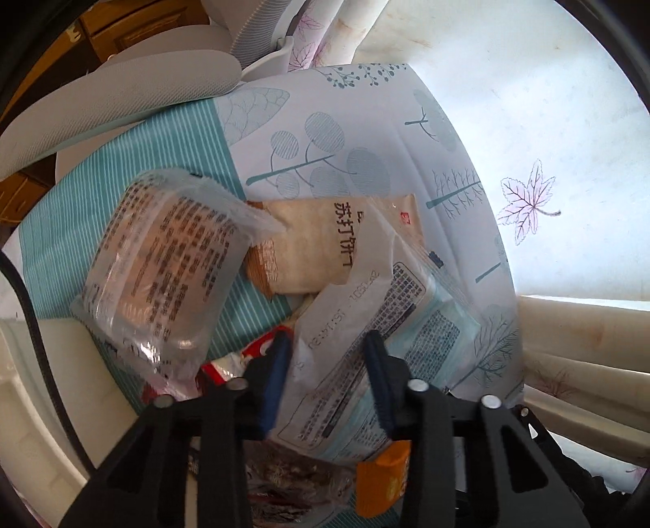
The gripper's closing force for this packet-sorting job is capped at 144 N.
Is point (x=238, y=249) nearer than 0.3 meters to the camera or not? Yes.
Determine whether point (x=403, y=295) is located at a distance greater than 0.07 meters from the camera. Yes.
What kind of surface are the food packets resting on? They are resting on a padded-looking surface covered in white fabric with leaf prints and a teal striped section.
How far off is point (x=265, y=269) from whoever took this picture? Around 0.143 meters.
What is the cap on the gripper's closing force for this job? 144 N
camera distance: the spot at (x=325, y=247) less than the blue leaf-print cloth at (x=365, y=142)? Yes.
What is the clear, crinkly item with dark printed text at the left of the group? It is a transparent plastic package with brown contents showing through.
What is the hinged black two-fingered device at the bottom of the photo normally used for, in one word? Gripping
